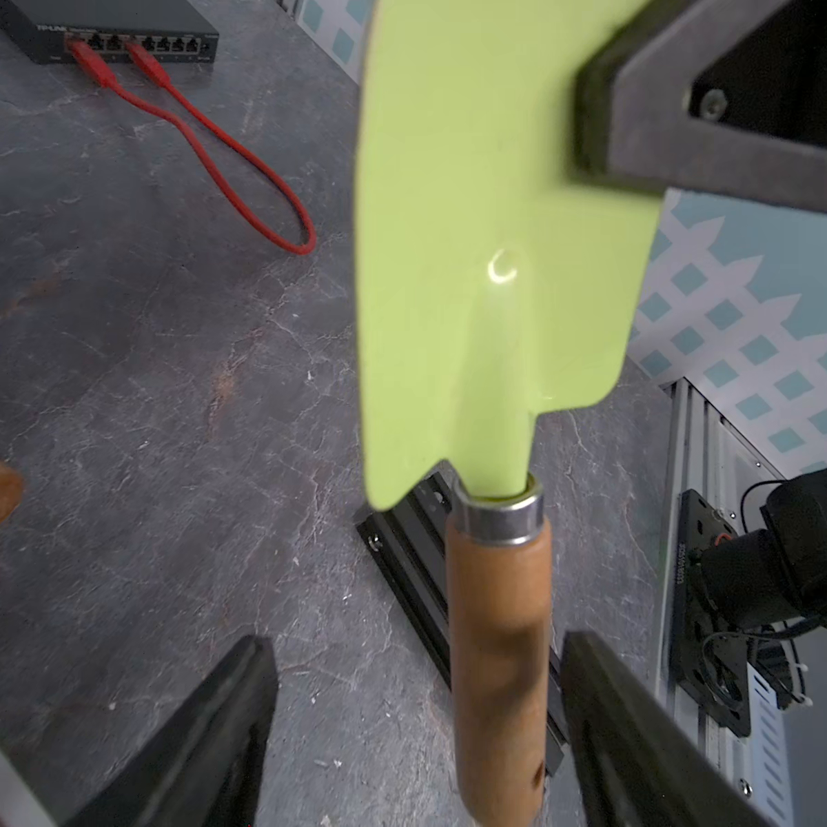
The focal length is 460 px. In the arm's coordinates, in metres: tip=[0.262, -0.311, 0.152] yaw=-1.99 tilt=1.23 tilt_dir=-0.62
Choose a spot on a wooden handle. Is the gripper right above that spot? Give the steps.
Wooden handle: at (499, 645)
Going straight down, the gripper lands at: (246, 740)
Gap right in the image ≈ 0.011 m
Gap up in the image ≈ 0.000 m
Image right, in the arm's axes = (cos(yaw), sin(yaw)) = (cos(-1.99), sin(-1.99)) = (-0.407, -0.913)
Image up, in the arm's axes = (-sin(yaw), cos(yaw)) = (0.913, -0.407)
Move = gap right * image right + gap up * image up = 0.011 * (-0.407, -0.913) + 0.000 * (0.913, -0.407) = (-0.004, -0.010) m
Goal = tip + move = (0.262, -0.311) + (-0.004, -0.010) = (0.258, -0.321) m
Length of the move = sqrt((-0.004)^2 + (-0.010)^2) = 0.011 m
Lined up (within 0.02 m)? 0.011 < 0.02, so yes
